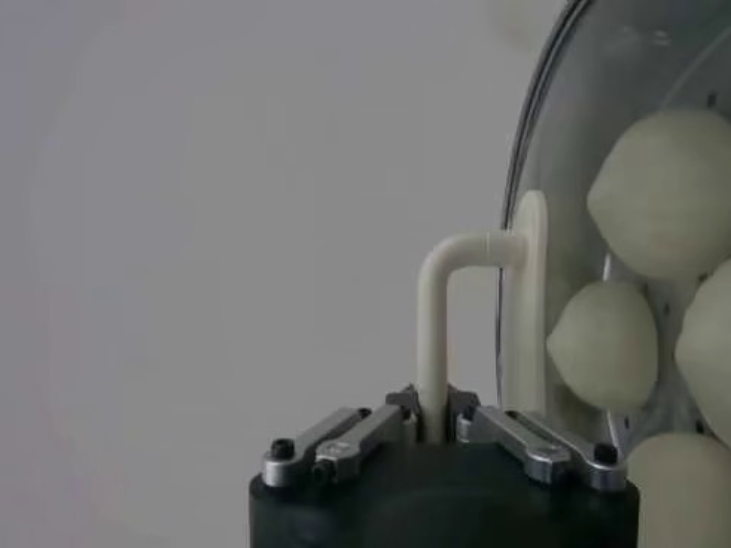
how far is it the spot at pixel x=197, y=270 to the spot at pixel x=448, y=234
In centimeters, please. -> 27.8 centimeters
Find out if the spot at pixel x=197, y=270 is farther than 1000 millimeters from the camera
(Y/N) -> N
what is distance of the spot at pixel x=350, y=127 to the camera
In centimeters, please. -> 54.8 centimeters
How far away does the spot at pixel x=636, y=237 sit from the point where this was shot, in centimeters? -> 21.9 centimeters
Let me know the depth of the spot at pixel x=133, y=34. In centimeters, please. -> 55.4 centimeters
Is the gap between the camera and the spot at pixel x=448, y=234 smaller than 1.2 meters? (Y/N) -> Y
